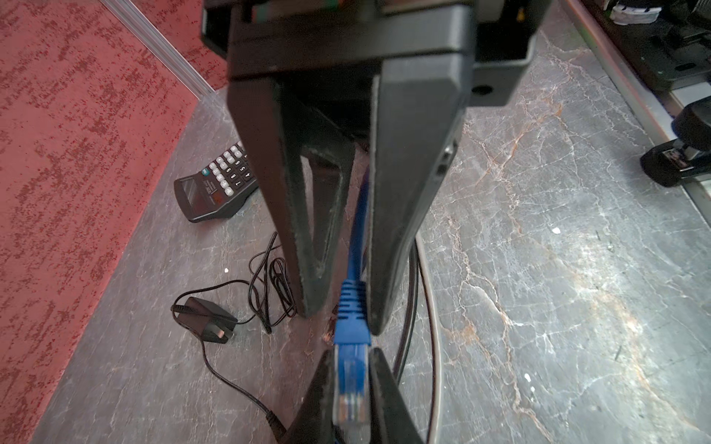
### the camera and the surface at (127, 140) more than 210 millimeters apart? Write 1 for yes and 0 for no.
1

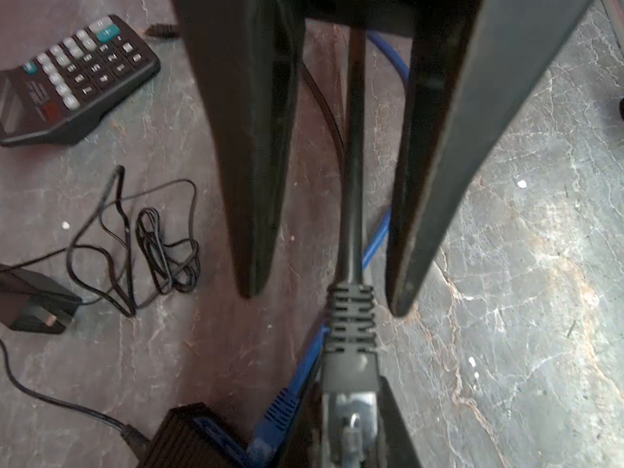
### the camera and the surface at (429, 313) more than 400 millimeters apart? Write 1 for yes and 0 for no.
0

